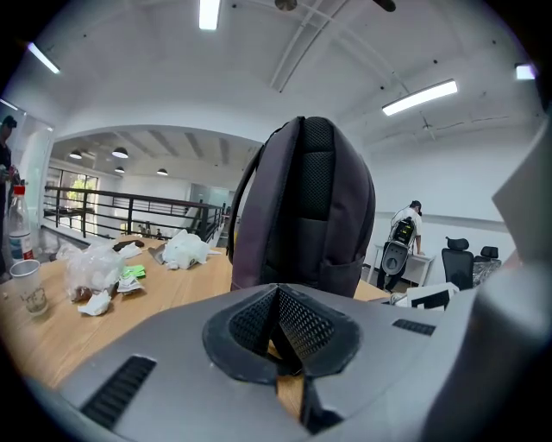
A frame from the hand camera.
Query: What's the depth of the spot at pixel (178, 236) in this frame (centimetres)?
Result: Depth: 45.8 centimetres.
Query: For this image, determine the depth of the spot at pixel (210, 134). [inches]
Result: It's about 70.5 inches away.
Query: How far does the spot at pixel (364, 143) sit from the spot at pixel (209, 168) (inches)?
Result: I'd say 210.8 inches.
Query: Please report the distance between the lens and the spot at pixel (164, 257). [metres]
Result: Somewhere near 0.395 metres.
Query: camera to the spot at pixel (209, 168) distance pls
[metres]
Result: Maybe 4.659 metres.
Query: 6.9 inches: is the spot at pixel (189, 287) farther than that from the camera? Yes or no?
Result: Yes.
